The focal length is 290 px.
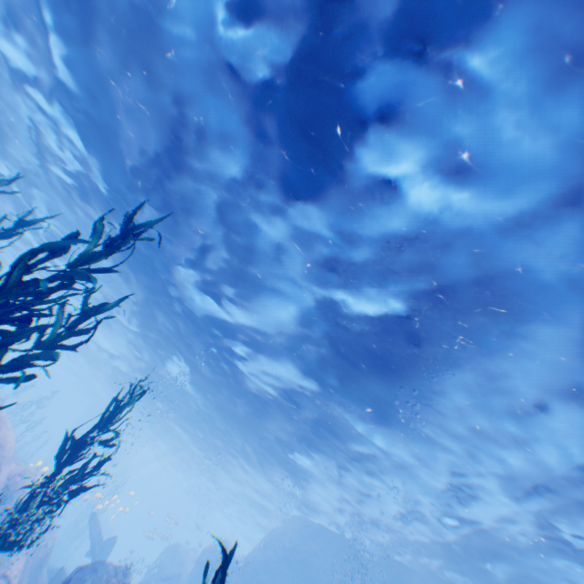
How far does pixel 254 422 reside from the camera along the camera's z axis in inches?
732

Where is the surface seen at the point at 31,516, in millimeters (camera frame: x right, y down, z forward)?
(-4158, 3575, 4660)

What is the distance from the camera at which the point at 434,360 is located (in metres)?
8.58

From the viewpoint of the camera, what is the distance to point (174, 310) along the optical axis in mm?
15805

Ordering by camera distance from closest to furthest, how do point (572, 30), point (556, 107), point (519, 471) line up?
1. point (572, 30)
2. point (556, 107)
3. point (519, 471)

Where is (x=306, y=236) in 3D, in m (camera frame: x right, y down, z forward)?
(0.41, -1.62, 8.56)

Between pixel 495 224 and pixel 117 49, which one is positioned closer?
pixel 495 224

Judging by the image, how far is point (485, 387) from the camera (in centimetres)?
816

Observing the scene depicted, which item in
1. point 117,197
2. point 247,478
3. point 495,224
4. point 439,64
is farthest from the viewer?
point 247,478

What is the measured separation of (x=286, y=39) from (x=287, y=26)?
211 mm

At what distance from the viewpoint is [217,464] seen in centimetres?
3016

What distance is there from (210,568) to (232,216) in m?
27.8

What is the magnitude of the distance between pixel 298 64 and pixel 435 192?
399 centimetres

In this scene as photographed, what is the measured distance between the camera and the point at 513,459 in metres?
9.07

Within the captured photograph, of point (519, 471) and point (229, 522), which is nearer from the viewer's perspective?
point (519, 471)

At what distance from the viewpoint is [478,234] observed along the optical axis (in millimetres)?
6184

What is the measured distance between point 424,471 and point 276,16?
50.1ft

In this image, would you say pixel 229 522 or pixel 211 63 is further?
pixel 229 522

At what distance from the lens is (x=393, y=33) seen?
516 centimetres

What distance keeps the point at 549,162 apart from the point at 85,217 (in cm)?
1849

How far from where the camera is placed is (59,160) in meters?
13.5

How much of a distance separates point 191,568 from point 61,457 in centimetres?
2782

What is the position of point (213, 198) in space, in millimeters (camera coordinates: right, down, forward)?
(-2582, -3096, 9664)
